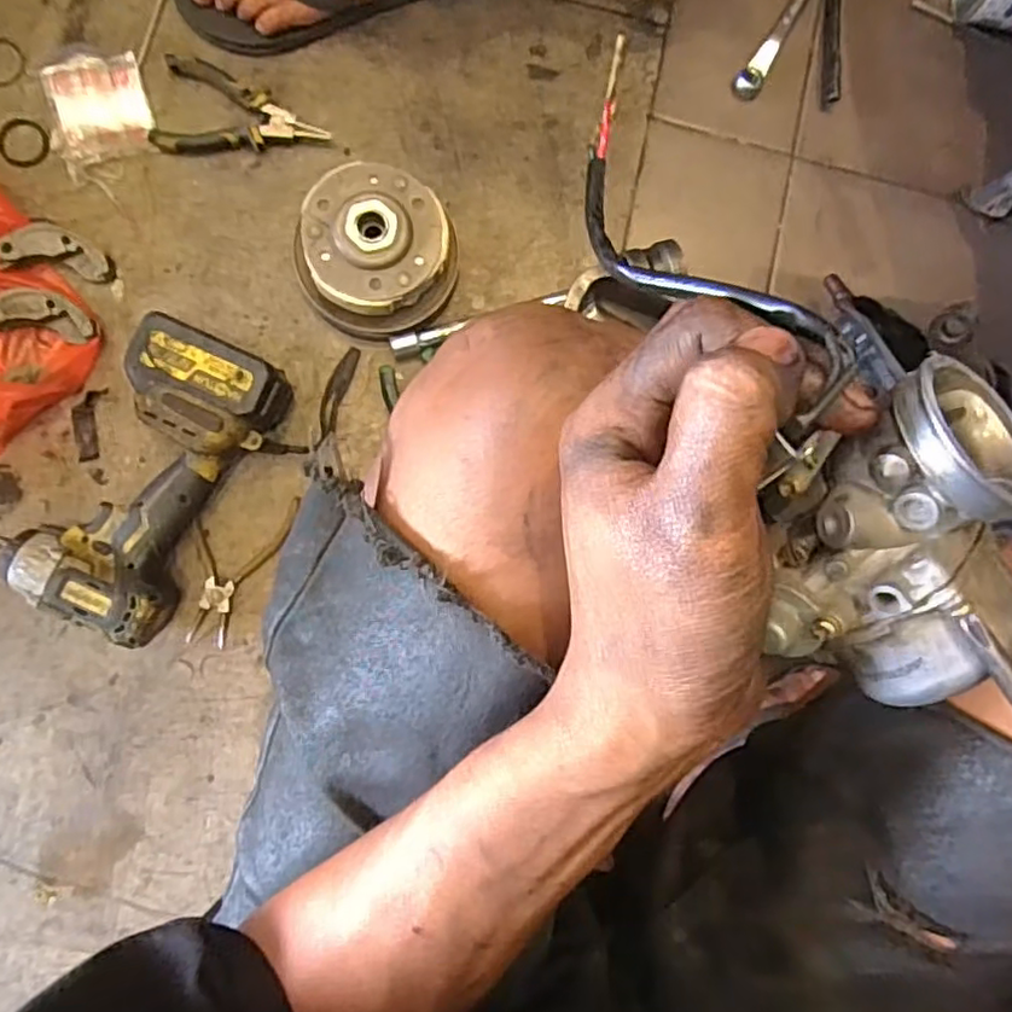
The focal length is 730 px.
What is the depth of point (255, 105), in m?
0.650
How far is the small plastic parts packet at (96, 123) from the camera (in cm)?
64.8
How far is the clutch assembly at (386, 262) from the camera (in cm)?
63.5
